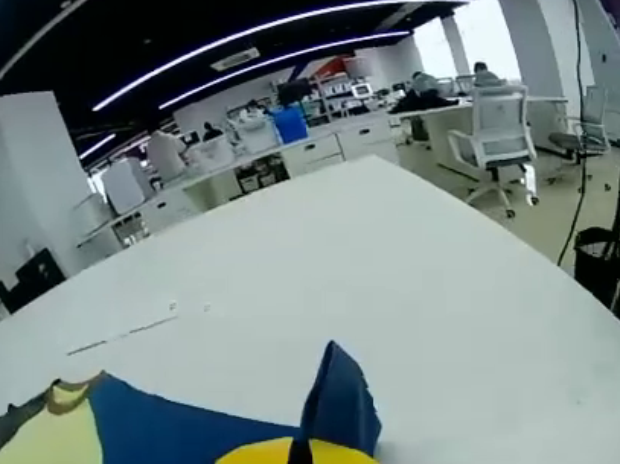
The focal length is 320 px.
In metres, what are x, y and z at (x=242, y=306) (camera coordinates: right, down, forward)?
(-0.087, 0.096, 0.401)

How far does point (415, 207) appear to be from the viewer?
51.9 cm

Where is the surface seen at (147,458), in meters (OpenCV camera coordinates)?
(-0.144, 0.194, 0.202)

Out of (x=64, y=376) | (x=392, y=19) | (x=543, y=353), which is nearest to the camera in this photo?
(x=543, y=353)

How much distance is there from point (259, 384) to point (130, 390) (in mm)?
171

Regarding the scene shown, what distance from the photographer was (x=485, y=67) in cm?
386.9

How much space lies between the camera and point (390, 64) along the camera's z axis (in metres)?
5.527

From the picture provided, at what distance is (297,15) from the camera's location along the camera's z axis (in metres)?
4.162

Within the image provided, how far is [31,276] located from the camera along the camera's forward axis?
6.174 ft

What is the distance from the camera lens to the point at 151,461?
0.198 metres

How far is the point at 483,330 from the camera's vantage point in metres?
0.235

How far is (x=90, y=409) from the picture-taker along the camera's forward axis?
10.90 inches

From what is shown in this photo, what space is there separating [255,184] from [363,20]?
3.995 m

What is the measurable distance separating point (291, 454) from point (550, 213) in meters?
2.524

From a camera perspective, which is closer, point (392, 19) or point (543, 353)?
point (543, 353)

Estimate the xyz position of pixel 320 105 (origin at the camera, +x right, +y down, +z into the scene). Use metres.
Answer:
(0.190, -2.097, 5.010)

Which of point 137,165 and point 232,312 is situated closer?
point 232,312

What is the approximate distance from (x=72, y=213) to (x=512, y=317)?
9.549 feet

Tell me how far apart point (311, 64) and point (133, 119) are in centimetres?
372.3

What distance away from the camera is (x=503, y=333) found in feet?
0.732

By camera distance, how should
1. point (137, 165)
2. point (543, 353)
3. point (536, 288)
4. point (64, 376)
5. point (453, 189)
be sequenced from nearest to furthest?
point (543, 353)
point (536, 288)
point (64, 376)
point (137, 165)
point (453, 189)

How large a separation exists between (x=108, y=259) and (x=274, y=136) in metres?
1.589

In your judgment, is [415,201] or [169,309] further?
[415,201]
